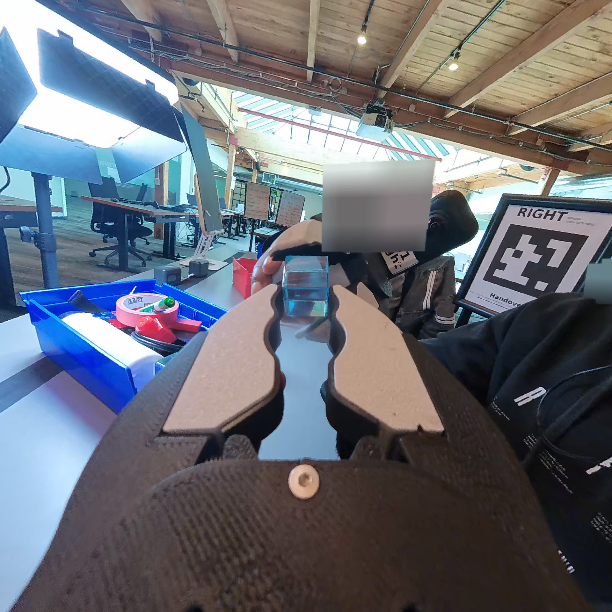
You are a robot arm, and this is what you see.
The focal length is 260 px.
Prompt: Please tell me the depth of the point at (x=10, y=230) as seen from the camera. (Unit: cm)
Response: 356.6

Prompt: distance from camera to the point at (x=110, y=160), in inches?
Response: 184.2

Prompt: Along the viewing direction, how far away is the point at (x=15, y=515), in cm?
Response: 22.7

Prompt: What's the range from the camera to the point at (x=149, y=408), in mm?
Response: 67

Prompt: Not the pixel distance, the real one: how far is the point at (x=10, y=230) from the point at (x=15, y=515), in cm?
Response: 523.8

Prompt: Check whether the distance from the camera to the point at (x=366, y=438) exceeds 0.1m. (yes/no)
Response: no

